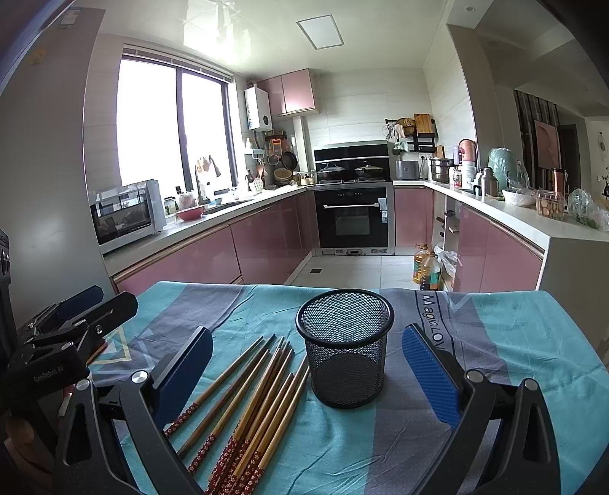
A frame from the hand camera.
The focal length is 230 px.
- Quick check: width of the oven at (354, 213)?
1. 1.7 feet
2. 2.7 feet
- 2
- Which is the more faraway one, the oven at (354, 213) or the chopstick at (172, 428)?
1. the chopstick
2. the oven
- 2
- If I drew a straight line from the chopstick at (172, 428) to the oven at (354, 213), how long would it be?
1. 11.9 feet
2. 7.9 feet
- 2
